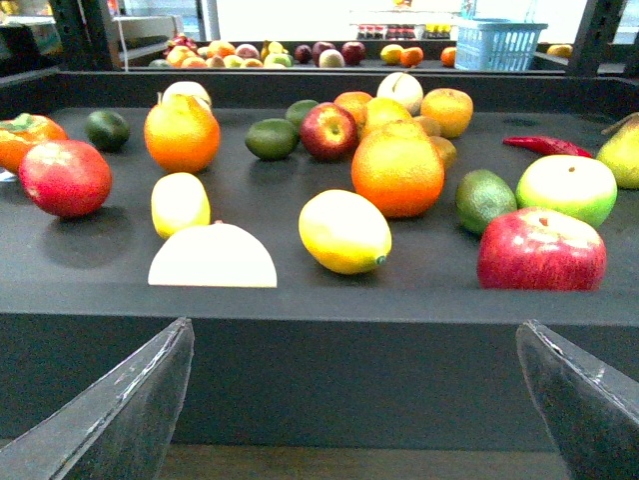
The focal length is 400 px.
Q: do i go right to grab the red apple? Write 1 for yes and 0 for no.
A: 1
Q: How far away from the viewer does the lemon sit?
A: 30.8 centimetres
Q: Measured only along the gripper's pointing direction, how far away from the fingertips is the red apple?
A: 14.2 centimetres
